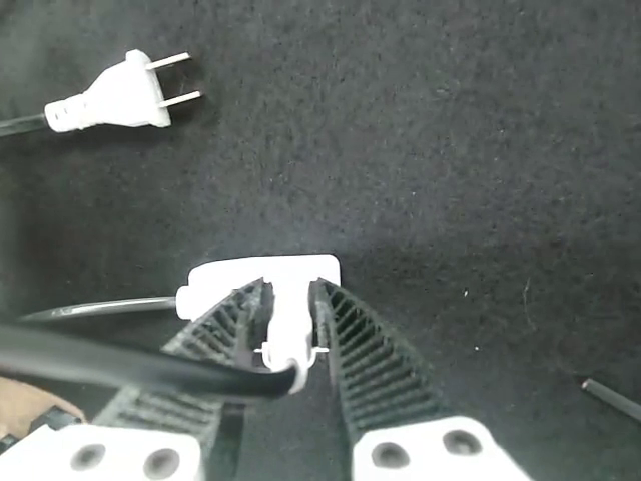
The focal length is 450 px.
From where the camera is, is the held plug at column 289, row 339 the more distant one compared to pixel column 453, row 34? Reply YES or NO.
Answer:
NO.
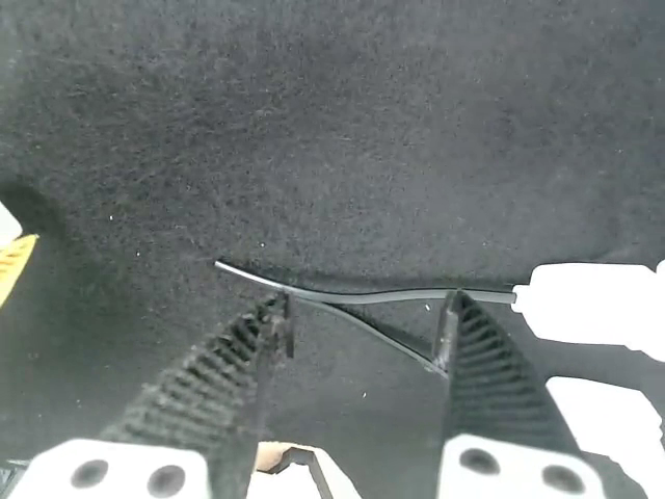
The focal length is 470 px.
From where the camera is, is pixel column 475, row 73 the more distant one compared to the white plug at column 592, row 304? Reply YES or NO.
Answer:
NO.
